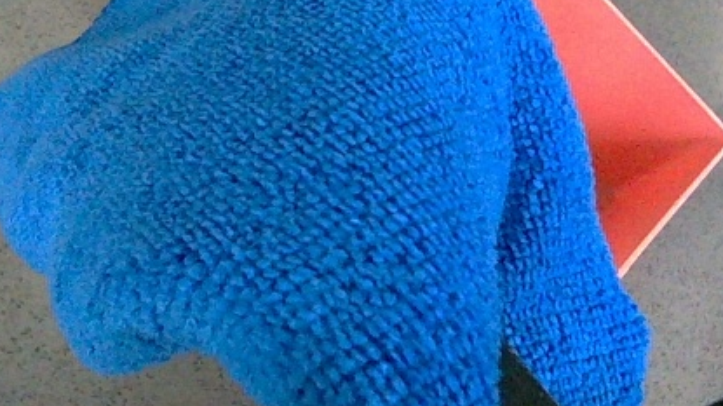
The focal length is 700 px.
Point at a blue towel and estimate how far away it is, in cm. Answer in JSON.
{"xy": [300, 166], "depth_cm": 7.6}
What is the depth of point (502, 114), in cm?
10.5
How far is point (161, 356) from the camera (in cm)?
8.3
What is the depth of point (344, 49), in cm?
8.8
